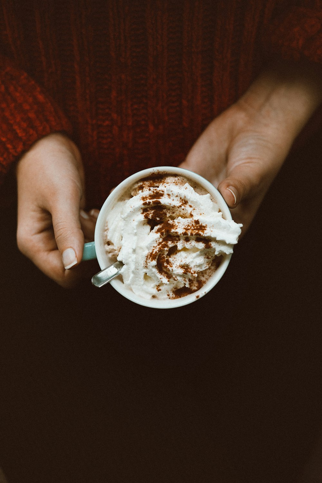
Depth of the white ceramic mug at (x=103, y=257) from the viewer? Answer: 31.0 cm
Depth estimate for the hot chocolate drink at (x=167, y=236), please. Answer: 30.9 cm
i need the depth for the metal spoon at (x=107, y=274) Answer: 30.3 cm
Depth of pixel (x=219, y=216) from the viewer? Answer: 30.6 cm
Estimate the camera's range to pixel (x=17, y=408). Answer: 44.1 cm
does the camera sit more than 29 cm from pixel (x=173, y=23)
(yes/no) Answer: yes
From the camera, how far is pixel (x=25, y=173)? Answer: 36.5 cm
